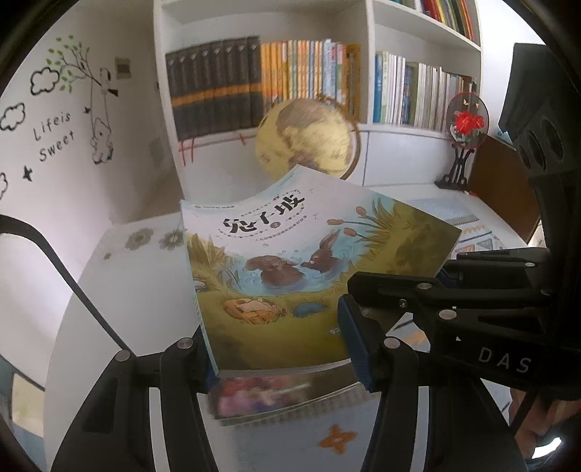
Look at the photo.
> Is the spot at [317, 134] or the spot at [160, 236] the nearer one?
the spot at [317, 134]
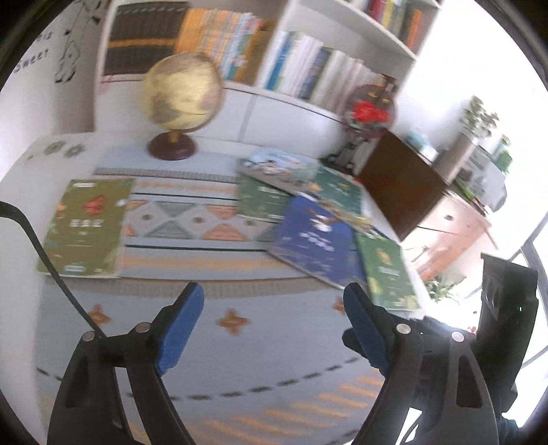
> Is the spot at [124, 95] or the spot at [363, 374] the nearer one?
the spot at [363, 374]
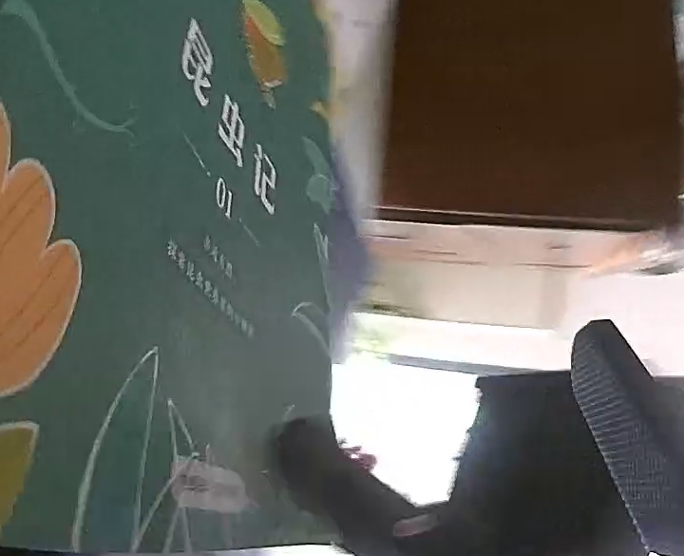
> Is the spot at [465, 546] or the spot at [542, 293] the nearer one?
the spot at [465, 546]
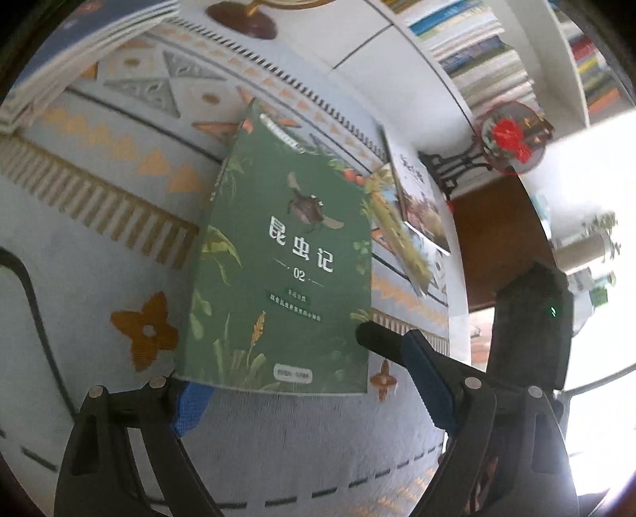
> Is the spot at [293, 197] or the spot at [436, 324] the nearer one?
the spot at [293, 197]
